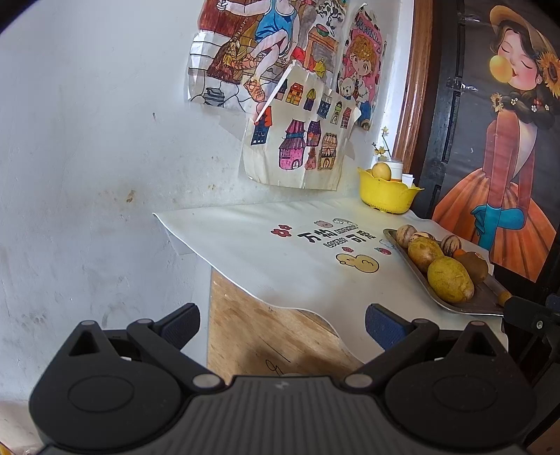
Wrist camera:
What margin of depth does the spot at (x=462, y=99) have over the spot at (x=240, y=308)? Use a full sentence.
Subtracting the depth of the spot at (x=240, y=308) from that of the spot at (x=462, y=99) gives 30.9 cm.
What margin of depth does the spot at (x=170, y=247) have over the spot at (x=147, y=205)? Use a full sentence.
Subtracting the depth of the spot at (x=147, y=205) from that of the spot at (x=170, y=247) gives 5.8 cm.
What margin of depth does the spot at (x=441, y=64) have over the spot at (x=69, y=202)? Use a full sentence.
Subtracting the depth of the spot at (x=69, y=202) from that of the spot at (x=441, y=64) gives 50.1 cm.
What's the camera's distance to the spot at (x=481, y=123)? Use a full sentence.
The spot at (x=481, y=123) appears at a camera distance of 73.7 cm.
